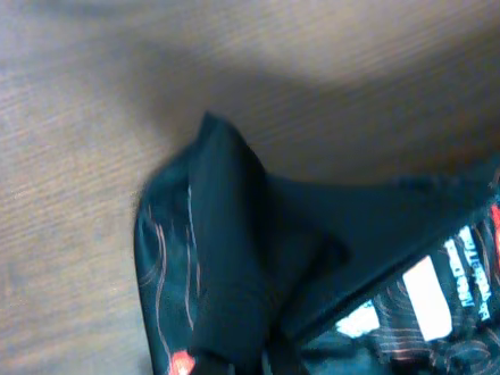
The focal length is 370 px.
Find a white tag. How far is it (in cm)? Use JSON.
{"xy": [426, 297], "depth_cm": 28.3}
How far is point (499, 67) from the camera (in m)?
0.292
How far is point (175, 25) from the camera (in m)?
0.277
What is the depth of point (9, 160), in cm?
26.8
